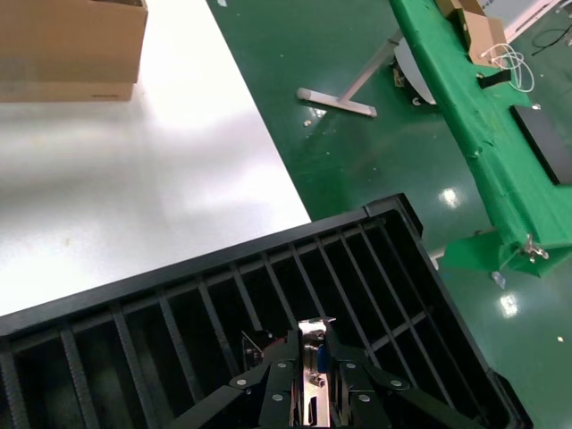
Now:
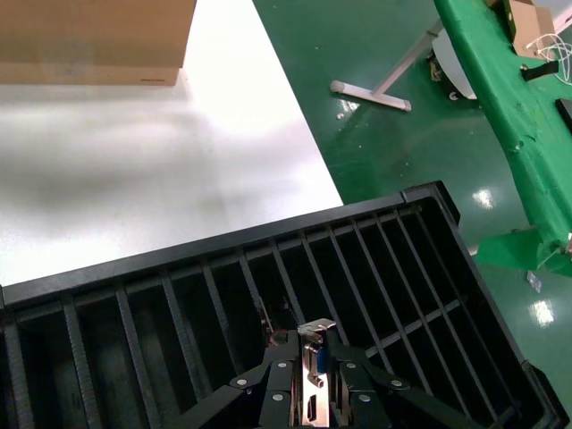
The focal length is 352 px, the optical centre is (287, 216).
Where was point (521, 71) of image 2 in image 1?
[477, 79]
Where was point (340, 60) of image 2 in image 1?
[306, 67]
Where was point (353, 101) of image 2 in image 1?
[320, 108]
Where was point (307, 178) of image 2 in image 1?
[272, 192]
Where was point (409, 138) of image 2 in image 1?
[376, 144]
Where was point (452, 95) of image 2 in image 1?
[415, 100]
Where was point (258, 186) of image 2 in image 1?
[221, 203]
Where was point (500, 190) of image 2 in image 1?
[464, 191]
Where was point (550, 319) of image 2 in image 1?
[515, 313]
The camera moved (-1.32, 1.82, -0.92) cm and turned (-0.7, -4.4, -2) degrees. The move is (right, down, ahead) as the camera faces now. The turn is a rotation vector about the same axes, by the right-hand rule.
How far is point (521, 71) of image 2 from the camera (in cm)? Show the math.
Match in image 1: (477, 79)
Lens distortion: small
With the camera's turn undone = (477, 79) rotated by (0.7, 4.4, 2) degrees = (520, 75)
Parallax in y = 75 − 71 = 4 px, too small to triangulate
Estimated depth ≈ 117.8 cm
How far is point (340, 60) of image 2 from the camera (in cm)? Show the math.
Match in image 1: (306, 67)
Lens distortion: small
With the camera's turn undone = (306, 67) rotated by (0.7, 4.4, 2) degrees = (339, 62)
Parallax in y = 62 − 60 = 2 px, too small to triangulate
Estimated depth ≈ 199.6 cm
